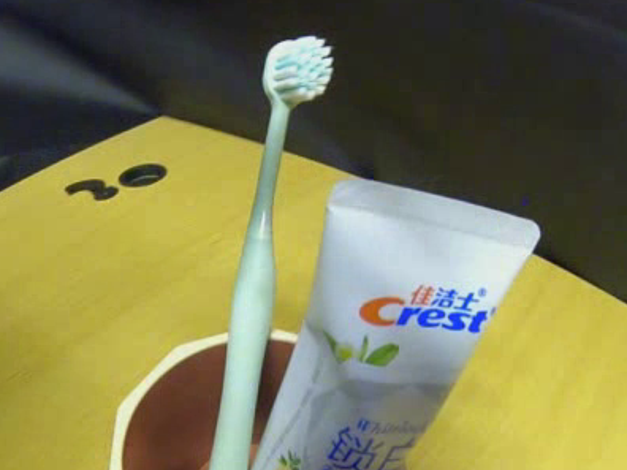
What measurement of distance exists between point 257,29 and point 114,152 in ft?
0.93

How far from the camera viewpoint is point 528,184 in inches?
15.62

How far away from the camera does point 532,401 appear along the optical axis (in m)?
0.29

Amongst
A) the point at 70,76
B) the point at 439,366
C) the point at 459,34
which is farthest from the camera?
the point at 70,76

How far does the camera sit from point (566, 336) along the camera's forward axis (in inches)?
13.47

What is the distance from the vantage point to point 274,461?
0.10 m

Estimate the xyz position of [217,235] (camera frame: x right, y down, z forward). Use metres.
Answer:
(-0.084, -0.001, 0.445)

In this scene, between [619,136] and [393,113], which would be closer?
[619,136]

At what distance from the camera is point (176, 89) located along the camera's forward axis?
2.059 ft

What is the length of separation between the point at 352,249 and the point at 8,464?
0.29 meters

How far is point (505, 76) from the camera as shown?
0.34 m

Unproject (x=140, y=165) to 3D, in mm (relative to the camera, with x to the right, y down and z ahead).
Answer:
(-201, -102, 581)

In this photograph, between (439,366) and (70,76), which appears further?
(70,76)

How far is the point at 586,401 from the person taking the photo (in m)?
0.29

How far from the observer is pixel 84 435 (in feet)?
0.85

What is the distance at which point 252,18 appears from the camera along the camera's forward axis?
0.45m

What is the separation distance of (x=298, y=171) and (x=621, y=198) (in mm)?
327

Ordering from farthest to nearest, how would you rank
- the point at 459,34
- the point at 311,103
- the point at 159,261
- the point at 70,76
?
the point at 70,76 > the point at 311,103 > the point at 159,261 > the point at 459,34

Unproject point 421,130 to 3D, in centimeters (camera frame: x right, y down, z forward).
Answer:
(9.5, -10.8, 43.6)

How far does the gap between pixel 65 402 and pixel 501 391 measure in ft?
0.93

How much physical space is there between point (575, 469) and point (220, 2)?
0.52m

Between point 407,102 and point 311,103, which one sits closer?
point 407,102

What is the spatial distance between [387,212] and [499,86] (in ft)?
1.08
